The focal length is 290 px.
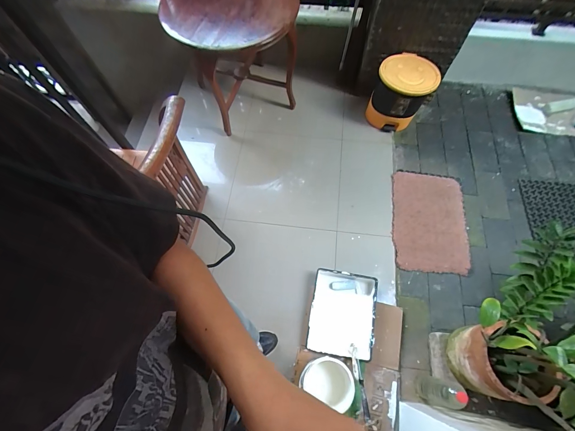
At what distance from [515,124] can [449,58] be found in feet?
2.08

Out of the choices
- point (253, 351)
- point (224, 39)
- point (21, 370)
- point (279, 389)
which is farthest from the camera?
point (224, 39)

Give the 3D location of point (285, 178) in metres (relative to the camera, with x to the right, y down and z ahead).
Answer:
(-0.009, -0.218, 1.694)

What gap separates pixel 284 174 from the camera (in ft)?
5.61

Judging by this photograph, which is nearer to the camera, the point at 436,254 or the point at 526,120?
the point at 436,254

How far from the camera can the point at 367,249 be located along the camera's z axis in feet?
4.71

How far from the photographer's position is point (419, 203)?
1567 millimetres

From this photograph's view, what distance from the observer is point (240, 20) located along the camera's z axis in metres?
1.33

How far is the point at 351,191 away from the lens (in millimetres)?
1605

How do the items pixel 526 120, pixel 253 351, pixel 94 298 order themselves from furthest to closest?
1. pixel 526 120
2. pixel 253 351
3. pixel 94 298

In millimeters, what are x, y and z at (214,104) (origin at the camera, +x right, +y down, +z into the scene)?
(-586, -890, 2321)

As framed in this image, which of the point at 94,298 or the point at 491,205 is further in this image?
the point at 491,205

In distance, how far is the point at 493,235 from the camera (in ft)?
4.93

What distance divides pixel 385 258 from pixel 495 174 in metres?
0.88

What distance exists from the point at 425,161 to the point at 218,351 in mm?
1705

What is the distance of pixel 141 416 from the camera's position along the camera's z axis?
249 millimetres

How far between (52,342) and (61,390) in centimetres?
3.0

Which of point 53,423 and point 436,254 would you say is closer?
point 53,423

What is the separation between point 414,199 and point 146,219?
1532 millimetres

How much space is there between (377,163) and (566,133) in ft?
4.11

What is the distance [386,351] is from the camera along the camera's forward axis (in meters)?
1.26

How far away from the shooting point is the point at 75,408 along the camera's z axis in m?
0.18

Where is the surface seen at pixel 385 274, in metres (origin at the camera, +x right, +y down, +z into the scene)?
(0.470, 0.283, 1.397)
